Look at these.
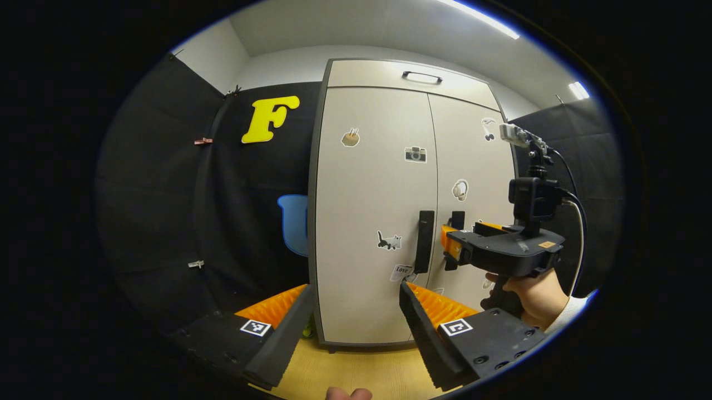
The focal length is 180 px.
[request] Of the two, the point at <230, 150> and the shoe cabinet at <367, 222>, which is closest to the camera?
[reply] the shoe cabinet at <367, 222>
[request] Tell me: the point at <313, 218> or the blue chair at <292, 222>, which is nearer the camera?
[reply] the point at <313, 218>
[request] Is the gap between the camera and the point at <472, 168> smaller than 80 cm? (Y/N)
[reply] Y
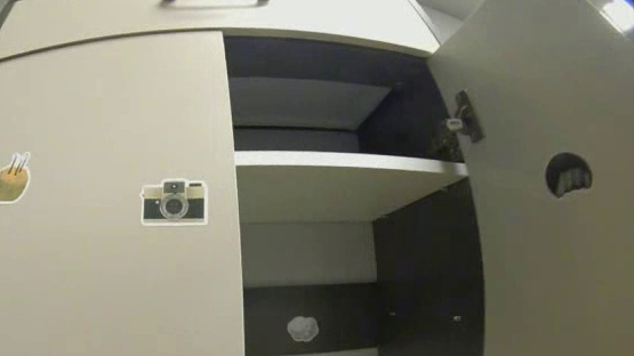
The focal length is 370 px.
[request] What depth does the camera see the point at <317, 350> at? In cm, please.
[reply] roughly 52.7 cm
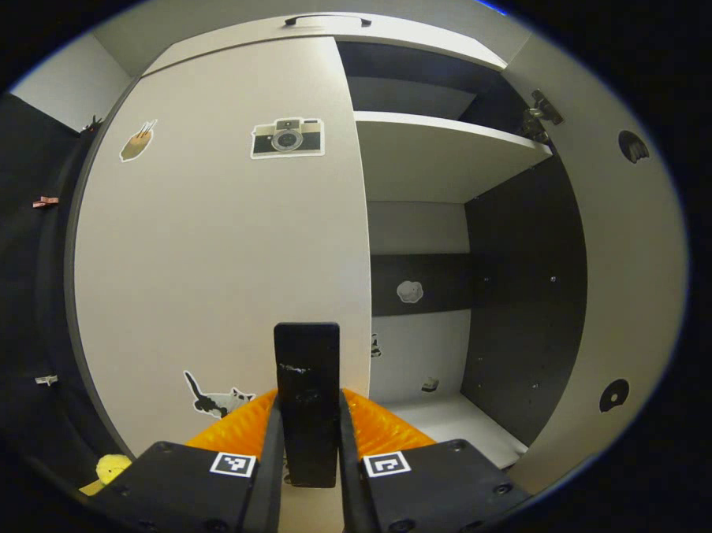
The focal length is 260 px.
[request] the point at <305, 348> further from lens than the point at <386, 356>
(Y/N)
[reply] N
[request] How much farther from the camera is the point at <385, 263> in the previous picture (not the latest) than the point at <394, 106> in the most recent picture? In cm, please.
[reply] 19.7 cm
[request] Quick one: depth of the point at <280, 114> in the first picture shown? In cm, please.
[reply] roughly 73.8 cm
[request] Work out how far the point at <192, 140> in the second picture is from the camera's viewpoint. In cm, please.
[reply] roughly 27.9 cm
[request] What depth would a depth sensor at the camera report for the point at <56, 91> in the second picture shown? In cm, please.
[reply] roughly 26.9 cm
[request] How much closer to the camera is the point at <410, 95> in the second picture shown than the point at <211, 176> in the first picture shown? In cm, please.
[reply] 21.5 cm
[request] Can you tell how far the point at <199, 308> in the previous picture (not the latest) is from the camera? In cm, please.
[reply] roughly 22.9 cm
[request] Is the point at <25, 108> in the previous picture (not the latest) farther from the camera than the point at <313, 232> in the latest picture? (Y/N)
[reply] Y
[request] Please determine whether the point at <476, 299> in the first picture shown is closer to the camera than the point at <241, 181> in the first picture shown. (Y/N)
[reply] Y
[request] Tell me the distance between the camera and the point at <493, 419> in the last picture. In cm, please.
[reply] roughly 31.8 cm
